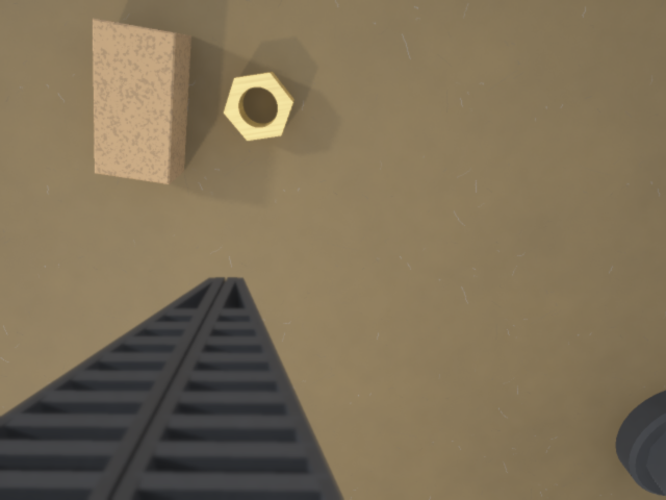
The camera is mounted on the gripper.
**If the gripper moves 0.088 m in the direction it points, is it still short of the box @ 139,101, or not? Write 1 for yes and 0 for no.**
1

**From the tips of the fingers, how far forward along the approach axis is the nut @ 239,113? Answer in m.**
0.154 m.

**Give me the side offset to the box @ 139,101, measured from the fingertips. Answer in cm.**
Left by 7.1 cm.

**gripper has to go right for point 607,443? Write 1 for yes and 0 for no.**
1

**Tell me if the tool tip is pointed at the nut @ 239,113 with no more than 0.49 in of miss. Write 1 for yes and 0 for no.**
0

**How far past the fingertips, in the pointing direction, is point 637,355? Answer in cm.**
16.1 cm.

